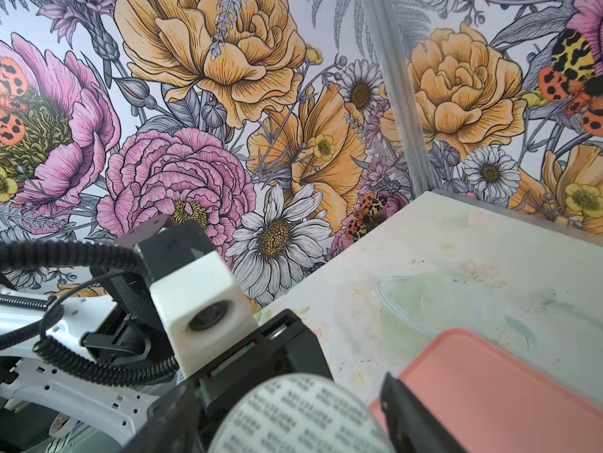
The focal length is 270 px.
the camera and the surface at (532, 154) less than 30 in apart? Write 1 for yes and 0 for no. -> 1
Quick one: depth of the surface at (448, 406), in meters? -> 0.367 m
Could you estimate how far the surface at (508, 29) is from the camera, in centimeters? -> 44.9 cm
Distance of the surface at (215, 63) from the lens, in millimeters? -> 550 mm
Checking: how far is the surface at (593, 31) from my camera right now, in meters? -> 0.370 m
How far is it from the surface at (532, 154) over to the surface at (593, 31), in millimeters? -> 186 mm
